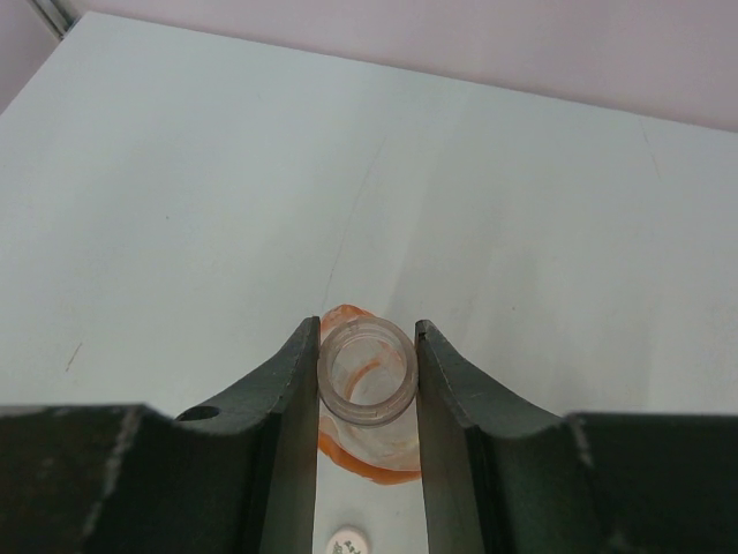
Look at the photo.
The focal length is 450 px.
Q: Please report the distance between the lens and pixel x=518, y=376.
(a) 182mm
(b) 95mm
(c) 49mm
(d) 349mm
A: (d)
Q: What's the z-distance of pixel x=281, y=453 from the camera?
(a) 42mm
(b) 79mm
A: (b)
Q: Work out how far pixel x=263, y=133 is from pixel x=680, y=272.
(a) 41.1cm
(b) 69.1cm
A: (a)
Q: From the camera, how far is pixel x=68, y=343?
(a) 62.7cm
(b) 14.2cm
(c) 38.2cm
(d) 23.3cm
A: (c)
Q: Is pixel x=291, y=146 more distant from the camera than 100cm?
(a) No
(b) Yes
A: (a)
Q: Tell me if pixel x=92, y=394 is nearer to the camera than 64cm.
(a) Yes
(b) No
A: (a)
